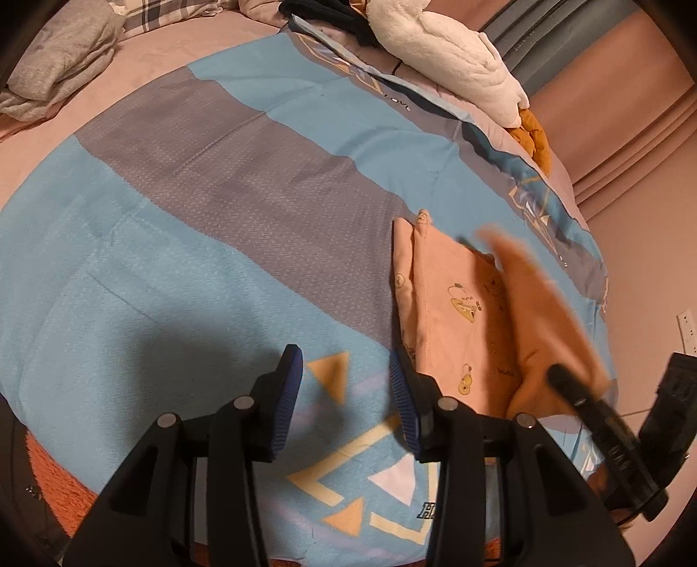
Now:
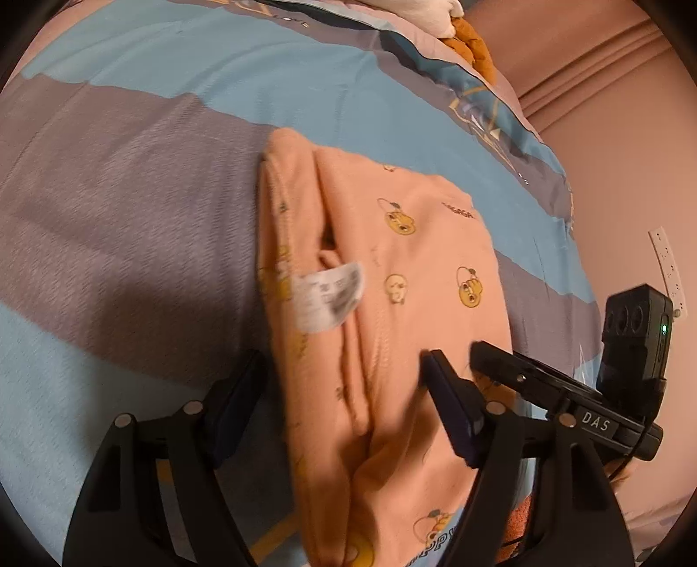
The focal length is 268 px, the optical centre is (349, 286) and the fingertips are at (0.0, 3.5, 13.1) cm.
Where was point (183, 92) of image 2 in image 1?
[343, 155]
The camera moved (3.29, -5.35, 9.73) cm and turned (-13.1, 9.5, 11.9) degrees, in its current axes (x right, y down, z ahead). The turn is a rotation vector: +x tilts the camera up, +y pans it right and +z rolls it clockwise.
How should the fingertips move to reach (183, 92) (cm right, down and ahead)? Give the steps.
Same point in image 1: (343, 155)
Lens distortion: too large to triangulate
Estimated depth ≈ 12.4 cm
Right of the camera ≈ -11.8 cm
Down from the camera ≈ -13.7 cm
Offset = (right, down, depth) - fingertips = (-11.8, -13.7, 12.4) - (0.0, 3.5, 13.1) = (-11.8, -17.2, -0.7) cm
Between the fingers? no
